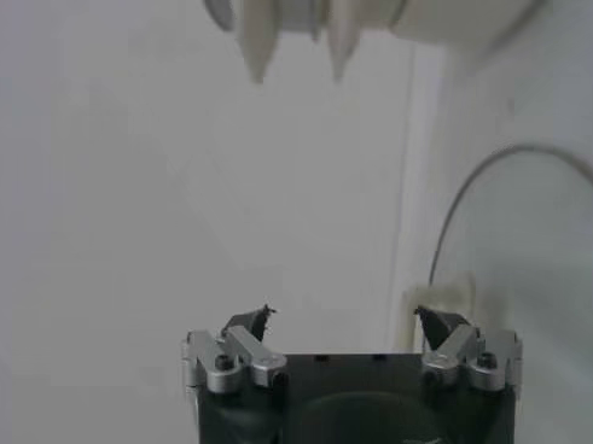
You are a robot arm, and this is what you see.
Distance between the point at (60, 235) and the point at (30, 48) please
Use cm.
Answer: 26.3 centimeters
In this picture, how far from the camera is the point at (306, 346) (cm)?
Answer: 58.8 centimeters
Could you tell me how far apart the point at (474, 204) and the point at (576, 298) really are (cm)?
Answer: 14.5 centimeters
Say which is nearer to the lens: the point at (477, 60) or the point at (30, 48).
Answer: The point at (477, 60)
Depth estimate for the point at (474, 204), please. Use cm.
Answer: 33.3 centimeters
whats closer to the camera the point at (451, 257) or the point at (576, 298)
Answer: The point at (576, 298)
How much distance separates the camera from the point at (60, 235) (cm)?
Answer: 57.9 centimeters
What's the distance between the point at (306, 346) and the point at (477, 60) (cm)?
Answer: 43.5 centimeters
